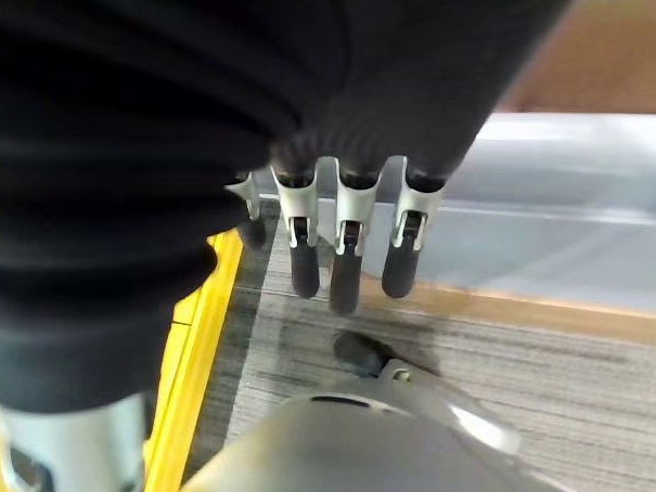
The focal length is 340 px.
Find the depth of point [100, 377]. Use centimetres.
~5.7 centimetres
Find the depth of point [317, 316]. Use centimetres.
~60.8 centimetres
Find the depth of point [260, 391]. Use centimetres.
~58.8 centimetres
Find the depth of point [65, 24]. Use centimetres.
~4.2 centimetres
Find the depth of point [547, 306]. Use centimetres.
~43.3 centimetres
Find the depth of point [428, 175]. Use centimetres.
~12.2 centimetres
